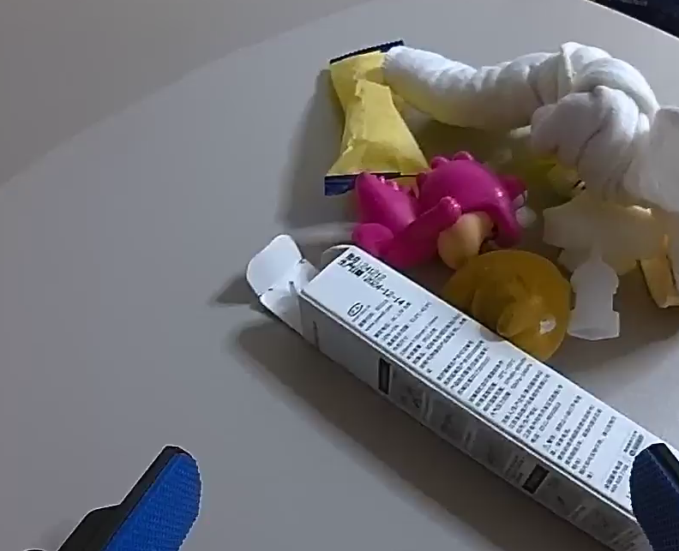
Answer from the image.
**How much more depth does the spot at (271, 224) have than the spot at (442, 533)?**
Approximately 92 millimetres

**What's the distance from my viewpoint to the spot at (468, 43)?**
Approximately 349 millimetres

**From the camera, how far is the spot at (81, 465)?**
Approximately 165 millimetres

**the depth at the spot at (287, 420)?**
Approximately 172 millimetres

